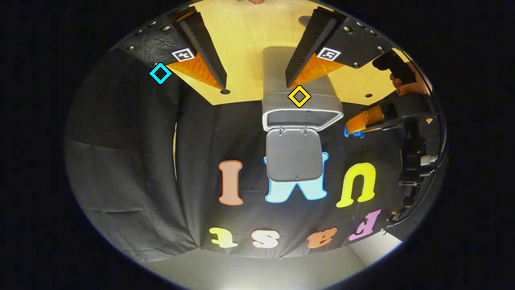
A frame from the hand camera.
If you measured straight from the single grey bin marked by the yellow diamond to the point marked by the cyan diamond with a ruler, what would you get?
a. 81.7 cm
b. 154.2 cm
a. 81.7 cm
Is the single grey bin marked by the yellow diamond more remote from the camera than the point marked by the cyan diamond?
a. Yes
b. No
b. No
